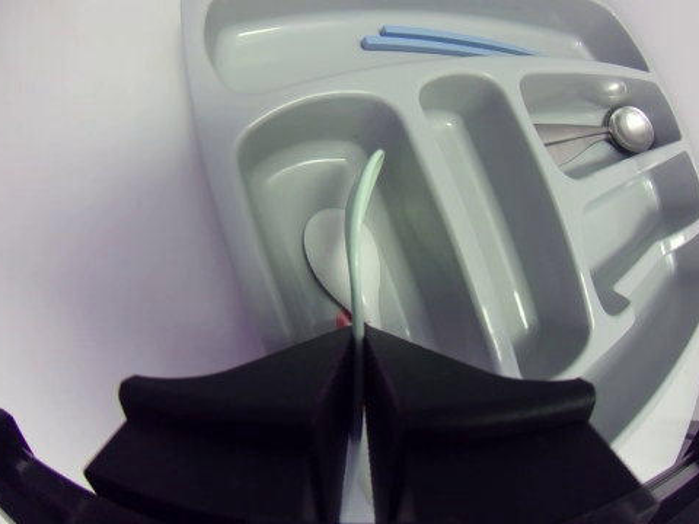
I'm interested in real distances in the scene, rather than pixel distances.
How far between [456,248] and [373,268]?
0.113 ft

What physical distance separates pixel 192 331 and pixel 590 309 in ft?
0.54

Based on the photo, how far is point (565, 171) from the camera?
17.6cm

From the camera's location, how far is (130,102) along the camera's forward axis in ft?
0.40

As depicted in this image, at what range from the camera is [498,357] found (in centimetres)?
10.7

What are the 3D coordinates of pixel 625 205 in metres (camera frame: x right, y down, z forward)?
(0.204, -0.039, 0.180)

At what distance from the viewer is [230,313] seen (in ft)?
0.41

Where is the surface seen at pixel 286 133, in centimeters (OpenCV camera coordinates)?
(-2.3, -4.6, 11.2)

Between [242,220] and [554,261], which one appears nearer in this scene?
[242,220]

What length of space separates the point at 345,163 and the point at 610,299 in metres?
0.15

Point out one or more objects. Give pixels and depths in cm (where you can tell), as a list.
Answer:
- thin pale green utensil (357, 219)
- metal spoon (624, 130): 19.3 cm
- white spoon (325, 251): 12.5 cm

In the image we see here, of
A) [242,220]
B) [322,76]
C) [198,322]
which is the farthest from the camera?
[322,76]

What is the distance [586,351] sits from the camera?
111mm

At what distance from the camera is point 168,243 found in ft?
0.40

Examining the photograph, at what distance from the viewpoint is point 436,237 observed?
11.5 centimetres

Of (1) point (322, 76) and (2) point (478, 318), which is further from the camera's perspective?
(1) point (322, 76)

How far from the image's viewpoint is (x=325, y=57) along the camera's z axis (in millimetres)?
147

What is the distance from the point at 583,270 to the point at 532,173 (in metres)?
0.05
